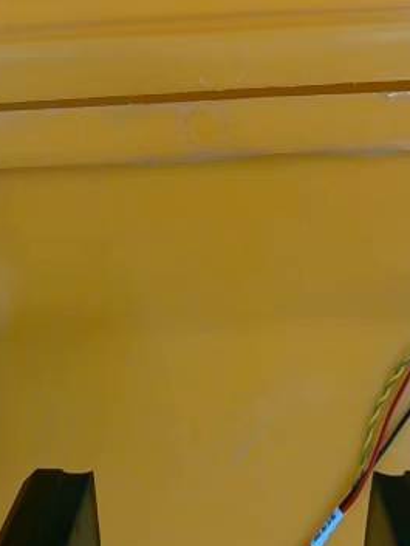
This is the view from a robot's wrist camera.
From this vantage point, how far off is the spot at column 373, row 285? ~243 mm
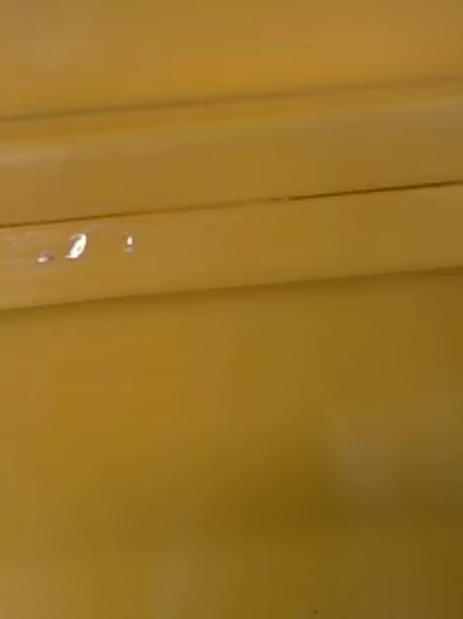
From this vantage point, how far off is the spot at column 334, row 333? ~233 mm
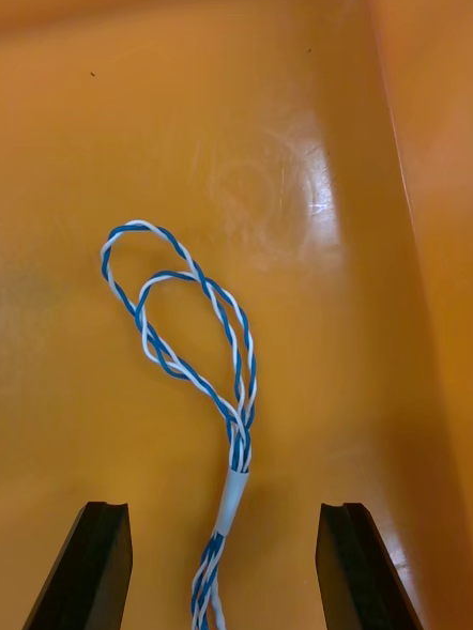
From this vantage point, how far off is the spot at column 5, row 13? ~105 mm
